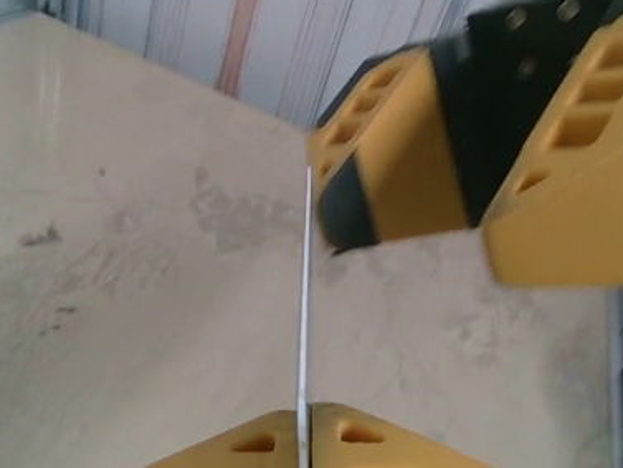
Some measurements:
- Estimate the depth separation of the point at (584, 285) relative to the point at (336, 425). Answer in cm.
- 4.4 cm
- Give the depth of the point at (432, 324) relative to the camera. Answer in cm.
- 52.1 cm
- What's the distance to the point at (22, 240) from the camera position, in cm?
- 46.2 cm
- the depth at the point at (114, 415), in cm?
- 37.7 cm
